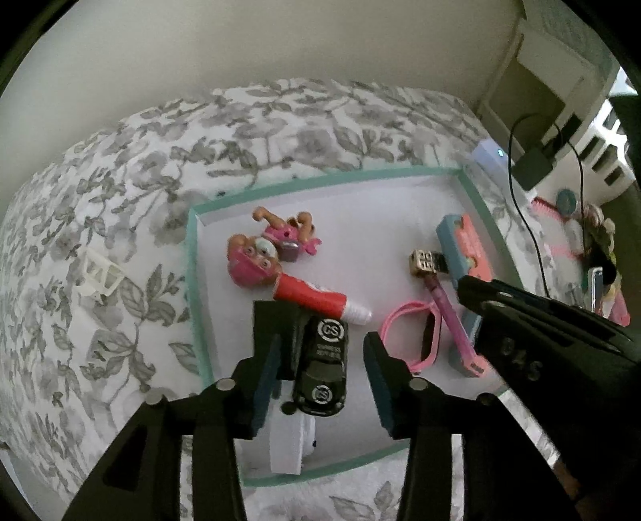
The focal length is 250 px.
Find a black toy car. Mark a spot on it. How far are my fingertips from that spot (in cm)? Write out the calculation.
Where the fingertips would meet: pixel (319, 339), depth ≈ 13.1 cm
Black toy car: pixel (321, 375), depth ≈ 14.0 cm
Ahead = object depth − fingertip depth = 14.0 − 13.1 = 0.9 cm
Right of the fingertips ≈ 0.1 cm
Down from the fingertips ≈ 2.5 cm
Straight-line distance = √(ahead² + right² + down²) = √(0.9² + 0.1² + 2.5²) = 2.7 cm
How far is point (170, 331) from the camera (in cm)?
18.2
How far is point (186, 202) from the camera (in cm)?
21.9
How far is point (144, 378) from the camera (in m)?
0.17
